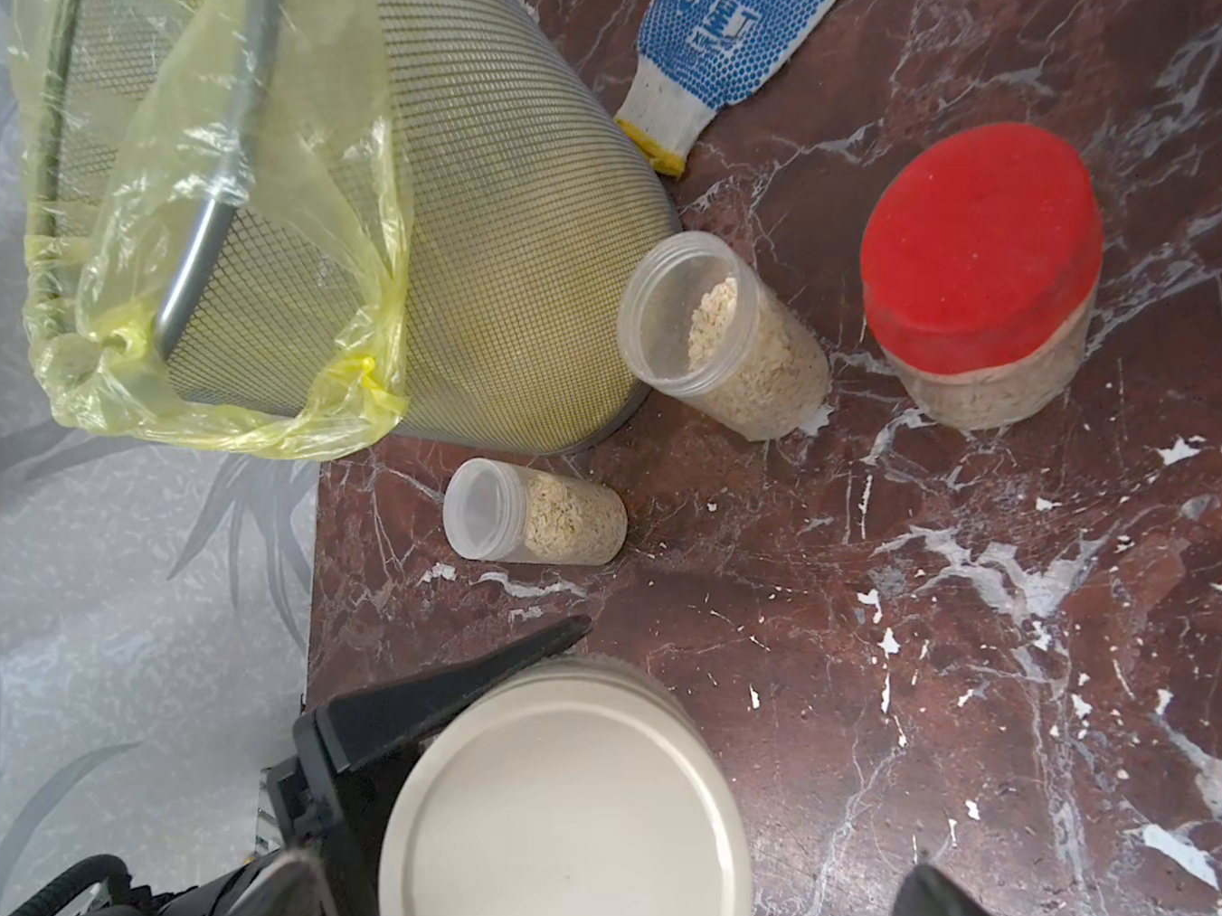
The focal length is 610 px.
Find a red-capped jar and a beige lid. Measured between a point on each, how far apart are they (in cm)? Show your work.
Red-capped jar: pixel (985, 228), depth ≈ 19.5 cm
Beige lid: pixel (563, 864), depth ≈ 13.2 cm
Offset in the image plane ≈ 20.6 cm
Depth offset = 19.5 - 13.2 = 6.3 cm
Total distance = √(offset in the image plane² + depth offset²) = √(20.6² + 6.3²) = 21.5 cm
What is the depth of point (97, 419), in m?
0.24
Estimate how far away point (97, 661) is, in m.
0.60
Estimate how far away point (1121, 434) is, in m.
0.27
